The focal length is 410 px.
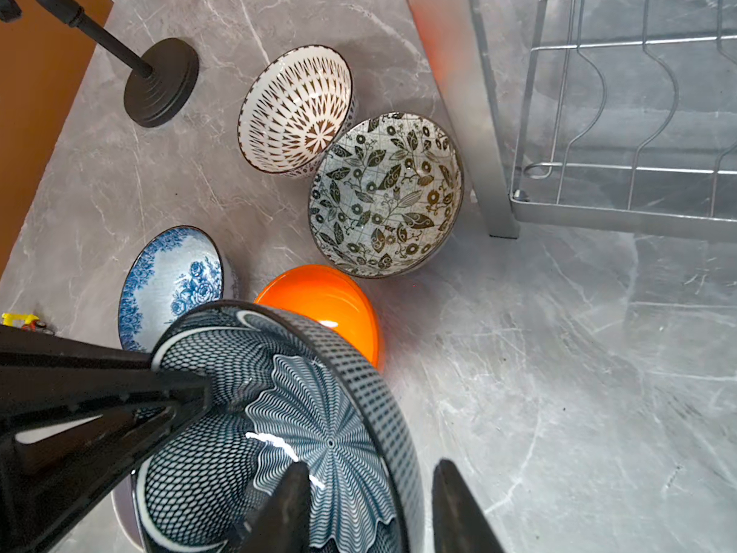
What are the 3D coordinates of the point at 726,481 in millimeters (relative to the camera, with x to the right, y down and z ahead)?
(191, 101, 222)

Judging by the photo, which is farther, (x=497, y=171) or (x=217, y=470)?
(x=497, y=171)

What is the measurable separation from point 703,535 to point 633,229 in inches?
6.30

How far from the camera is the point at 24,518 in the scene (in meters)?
0.127

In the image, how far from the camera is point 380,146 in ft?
1.033

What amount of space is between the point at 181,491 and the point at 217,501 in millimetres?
14

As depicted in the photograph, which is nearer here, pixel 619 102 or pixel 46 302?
pixel 619 102

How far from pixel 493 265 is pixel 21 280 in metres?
0.597

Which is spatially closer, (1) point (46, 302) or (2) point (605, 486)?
(2) point (605, 486)

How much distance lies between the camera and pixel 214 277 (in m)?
0.386

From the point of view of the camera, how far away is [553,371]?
0.266 metres

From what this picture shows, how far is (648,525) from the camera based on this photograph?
0.232m

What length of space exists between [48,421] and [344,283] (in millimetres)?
179

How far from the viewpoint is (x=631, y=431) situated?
0.243m

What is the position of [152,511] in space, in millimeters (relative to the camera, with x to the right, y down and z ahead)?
(-77, 78, 152)

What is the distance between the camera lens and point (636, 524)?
0.234m

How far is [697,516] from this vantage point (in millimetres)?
224

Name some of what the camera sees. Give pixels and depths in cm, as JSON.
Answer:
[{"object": "lattice bowl", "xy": [295, 109], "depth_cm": 38.0}, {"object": "leaf-patterned bowl", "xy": [387, 194], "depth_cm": 33.0}, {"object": "blue floral bowl", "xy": [174, 280], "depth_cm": 39.2}, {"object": "rack leg", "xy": [470, 84], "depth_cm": 15.2}]
